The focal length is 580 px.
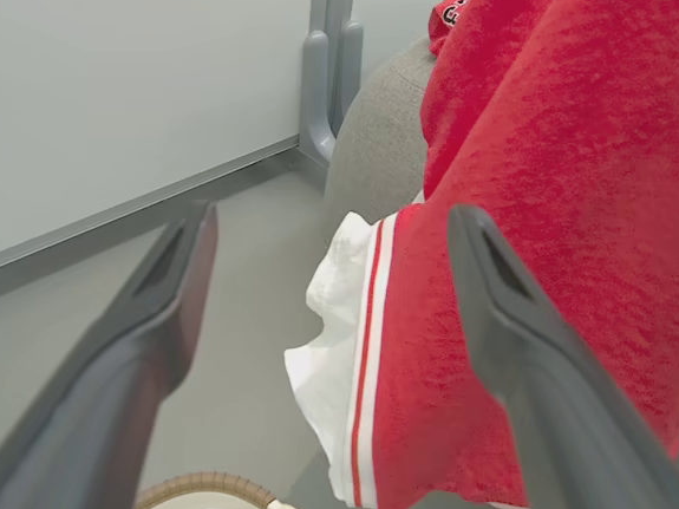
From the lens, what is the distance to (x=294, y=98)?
2.621 ft

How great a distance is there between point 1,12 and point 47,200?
8.39 inches

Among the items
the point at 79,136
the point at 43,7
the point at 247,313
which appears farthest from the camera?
the point at 247,313

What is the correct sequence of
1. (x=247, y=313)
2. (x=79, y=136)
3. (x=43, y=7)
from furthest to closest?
(x=247, y=313), (x=79, y=136), (x=43, y=7)

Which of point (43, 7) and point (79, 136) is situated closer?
point (43, 7)

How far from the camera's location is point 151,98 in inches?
24.92

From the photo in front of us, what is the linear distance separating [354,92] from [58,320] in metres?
0.51

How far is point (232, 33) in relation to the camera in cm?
65.7

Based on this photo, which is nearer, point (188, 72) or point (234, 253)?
point (188, 72)

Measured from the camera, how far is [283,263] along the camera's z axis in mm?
753

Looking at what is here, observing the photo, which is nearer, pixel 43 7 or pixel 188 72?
pixel 43 7

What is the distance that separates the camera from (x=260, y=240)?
0.78m

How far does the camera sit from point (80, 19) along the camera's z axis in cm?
52.3

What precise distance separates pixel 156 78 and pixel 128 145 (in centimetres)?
8.6

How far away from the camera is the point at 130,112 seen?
0.62 m

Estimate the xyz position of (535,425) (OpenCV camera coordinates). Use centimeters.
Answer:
(2.4, 2.1, 7.5)

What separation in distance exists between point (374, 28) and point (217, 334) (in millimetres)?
500

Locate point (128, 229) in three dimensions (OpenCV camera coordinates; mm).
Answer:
(-285, -34, 767)

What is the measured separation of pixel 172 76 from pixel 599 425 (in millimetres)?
649

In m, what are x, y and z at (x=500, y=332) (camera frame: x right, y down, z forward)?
(0.023, 0.011, 0.084)

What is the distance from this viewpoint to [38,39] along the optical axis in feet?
1.67

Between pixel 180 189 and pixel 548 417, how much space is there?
0.72 m

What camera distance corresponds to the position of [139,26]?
1.873 ft
